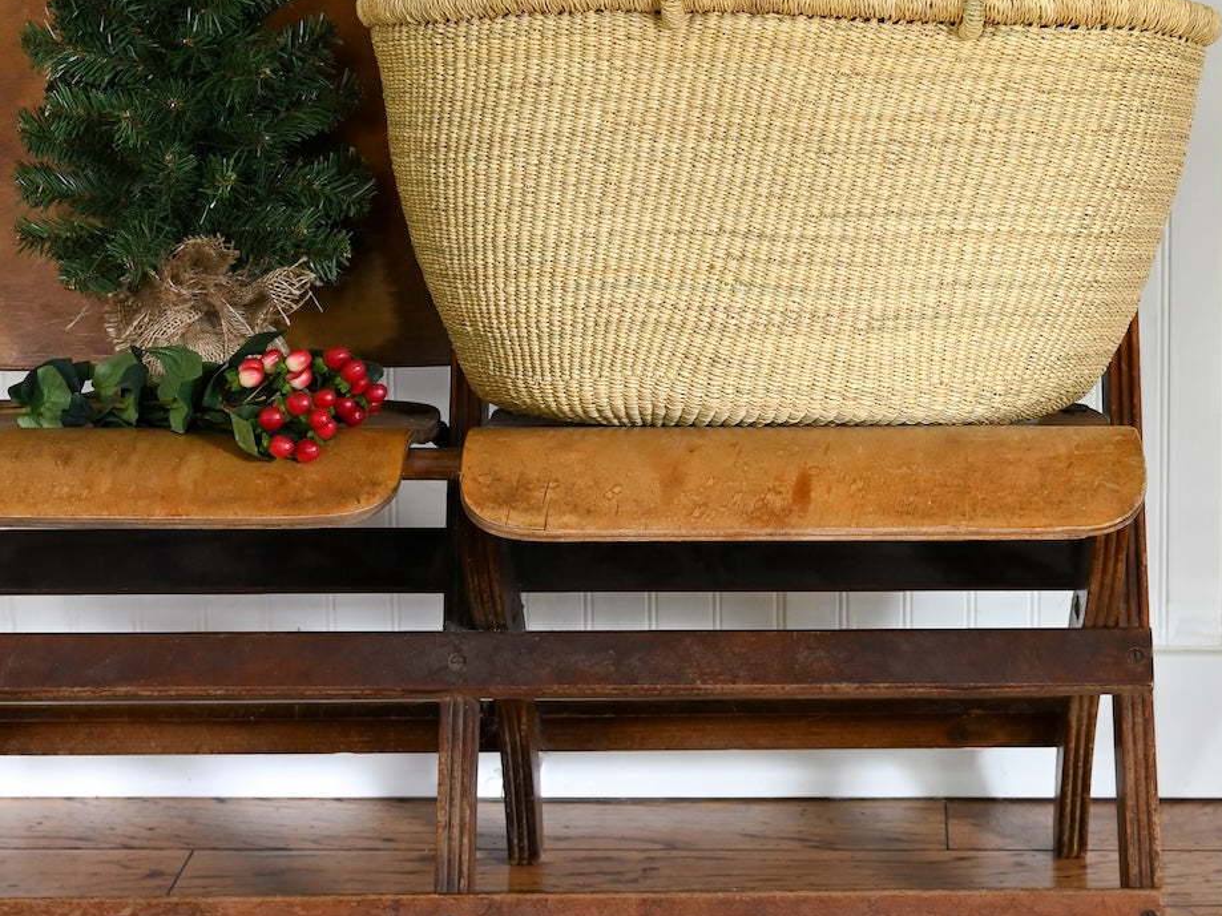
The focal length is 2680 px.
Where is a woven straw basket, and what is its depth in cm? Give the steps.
Location: (786, 162)
Endpoints: (392, 156), (1181, 162)
Apparent span = sqrt((1181 - 392)^2 + (162 - 156)^2) = 789 px
Real span: about 48.1 cm
Depth = focal length * real span / apparent span = 2680 * 48.1 / 789 = 163.4 cm
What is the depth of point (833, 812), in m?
2.05
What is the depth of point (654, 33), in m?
1.60
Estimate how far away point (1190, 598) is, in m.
2.08
